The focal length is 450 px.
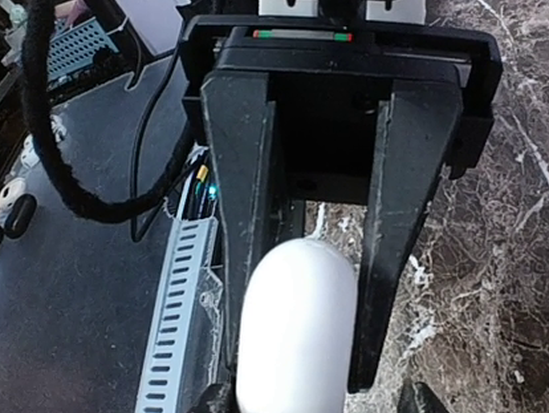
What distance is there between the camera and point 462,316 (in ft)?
0.842

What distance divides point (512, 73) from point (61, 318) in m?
0.479

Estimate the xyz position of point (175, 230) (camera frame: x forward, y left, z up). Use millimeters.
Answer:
(407, 90, -22)

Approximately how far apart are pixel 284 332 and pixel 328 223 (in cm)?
25.8

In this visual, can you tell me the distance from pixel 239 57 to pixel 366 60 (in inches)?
1.40

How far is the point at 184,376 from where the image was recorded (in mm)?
311

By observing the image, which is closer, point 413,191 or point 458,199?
point 413,191

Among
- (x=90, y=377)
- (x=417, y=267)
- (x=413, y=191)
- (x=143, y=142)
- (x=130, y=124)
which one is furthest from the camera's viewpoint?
(x=130, y=124)

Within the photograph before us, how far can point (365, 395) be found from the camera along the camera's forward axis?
0.834 feet

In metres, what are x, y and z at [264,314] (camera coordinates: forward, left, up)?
(0.092, 0.002, -0.022)

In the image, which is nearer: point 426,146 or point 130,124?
point 426,146

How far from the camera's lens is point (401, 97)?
0.111 metres

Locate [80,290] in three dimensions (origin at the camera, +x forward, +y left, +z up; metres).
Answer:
(0.417, 0.191, -0.083)

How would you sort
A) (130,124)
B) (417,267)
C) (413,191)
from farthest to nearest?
(130,124), (417,267), (413,191)

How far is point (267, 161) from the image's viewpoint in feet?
0.370

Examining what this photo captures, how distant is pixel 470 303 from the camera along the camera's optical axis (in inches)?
10.19

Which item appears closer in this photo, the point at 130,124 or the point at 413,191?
the point at 413,191

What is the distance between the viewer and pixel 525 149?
303 mm

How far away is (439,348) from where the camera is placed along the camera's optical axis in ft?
0.824

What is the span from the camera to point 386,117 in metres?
0.109

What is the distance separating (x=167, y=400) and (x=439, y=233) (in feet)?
0.742

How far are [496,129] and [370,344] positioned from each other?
286 millimetres

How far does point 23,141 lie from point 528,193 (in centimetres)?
75.2
